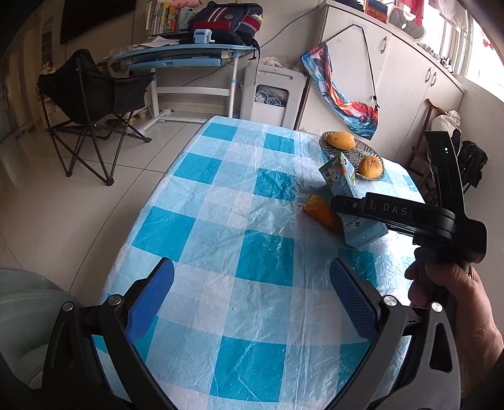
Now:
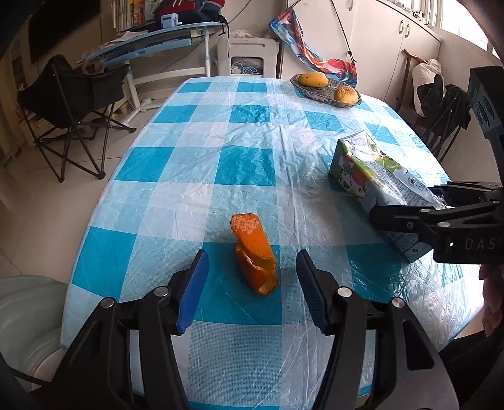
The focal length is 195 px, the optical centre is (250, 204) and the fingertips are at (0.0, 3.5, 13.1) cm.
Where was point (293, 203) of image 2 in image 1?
[305, 305]
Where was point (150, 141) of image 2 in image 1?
[170, 203]
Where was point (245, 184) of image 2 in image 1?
[264, 282]
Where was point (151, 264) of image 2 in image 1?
[174, 348]
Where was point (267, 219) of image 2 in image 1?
[280, 320]
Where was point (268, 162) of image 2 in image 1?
[288, 257]
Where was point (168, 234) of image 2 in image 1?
[190, 323]
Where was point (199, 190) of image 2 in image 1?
[221, 282]
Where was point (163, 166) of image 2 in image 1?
[184, 243]
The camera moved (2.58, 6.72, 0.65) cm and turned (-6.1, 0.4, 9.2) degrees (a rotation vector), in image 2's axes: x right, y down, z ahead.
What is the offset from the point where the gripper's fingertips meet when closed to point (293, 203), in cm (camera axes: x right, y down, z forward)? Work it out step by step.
Same point in image 1: (305, 305)
Lens distortion: too large to triangulate
Estimated depth ≈ 15.8 cm
Right of the camera = (x - centre x) · depth / focal length = (293 - 250) · 15.8 / 195 = 3.5 cm
Down from the camera = (y - centre y) · depth / focal length = (203 - 204) · 15.8 / 195 = -0.1 cm
From the fingertips = (right, down, depth) - fingertips = (3.5, -0.1, 15.8) - (0.0, 3.5, 13.1) = (3.5, -3.6, 2.7) cm
Between the fingers? no
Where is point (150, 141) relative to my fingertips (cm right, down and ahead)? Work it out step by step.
Same point in image 1: (170, 203)
Lens distortion: too large to triangulate
Estimated depth ≈ 20.5 cm
Right of the camera ≈ -12.2 cm
Down from the camera ≈ -7.7 cm
From the fingertips = (right, down, depth) - fingertips = (-12.2, -7.7, 20.5) - (0.0, 3.5, 13.1) = (-12.2, -11.2, 7.4) cm
Between the fingers? no
